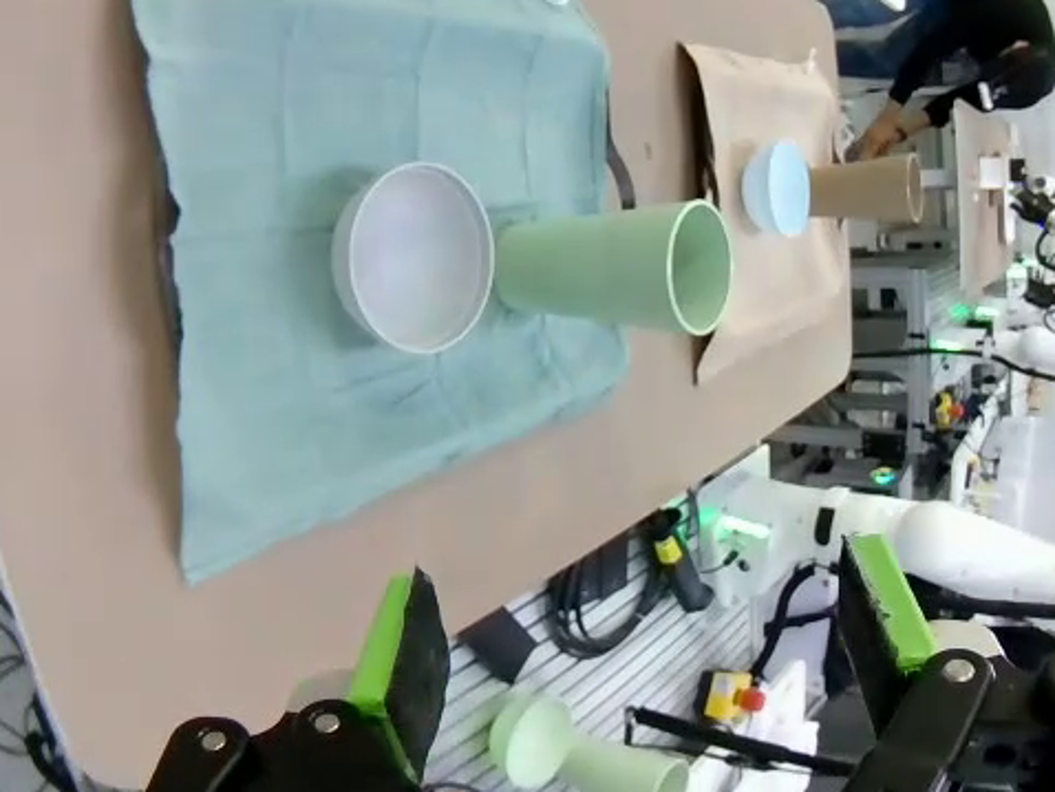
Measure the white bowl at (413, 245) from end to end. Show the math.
True size ≈ 12.4 cm
Edge pixels: (412, 164), (412, 351)
Size in pixels = 351 − 164 = 187 px
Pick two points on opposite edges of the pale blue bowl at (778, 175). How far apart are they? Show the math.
True size ≈ 11.1 cm
Edge pixels: (775, 144), (775, 232)
Size in pixels = 232 − 144 = 88 px
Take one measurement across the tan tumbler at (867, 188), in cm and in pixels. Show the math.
True size ≈ 8.0 cm
Edge pixels: (867, 162), (867, 219)
Size in pixels = 219 − 162 = 57 px
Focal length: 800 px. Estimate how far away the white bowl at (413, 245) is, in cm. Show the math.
Distance from the camera = focal length × true size / size in pixels = 800 × 12.4 / 187 = 53.0 cm
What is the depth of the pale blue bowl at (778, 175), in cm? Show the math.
Distance from the camera = focal length × true size / size in pixels = 800 × 11.1 / 88 = 100.9 cm
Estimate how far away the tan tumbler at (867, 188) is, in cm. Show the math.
Distance from the camera = focal length × true size / size in pixels = 800 × 8.0 / 57 = 112.3 cm
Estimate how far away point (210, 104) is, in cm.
42.4
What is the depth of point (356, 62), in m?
0.519
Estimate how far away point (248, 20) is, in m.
0.439
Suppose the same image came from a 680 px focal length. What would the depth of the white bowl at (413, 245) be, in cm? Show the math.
Distance from the camera = focal length × true size / size in pixels = 680 × 12.4 / 187 = 45.1 cm
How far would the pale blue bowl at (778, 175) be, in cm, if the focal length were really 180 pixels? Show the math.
Distance from the camera = focal length × true size / size in pixels = 180 × 11.1 / 88 = 22.7 cm
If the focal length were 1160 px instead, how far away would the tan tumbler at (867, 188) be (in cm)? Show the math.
Distance from the camera = focal length × true size / size in pixels = 1160 × 8.0 / 57 = 162.8 cm
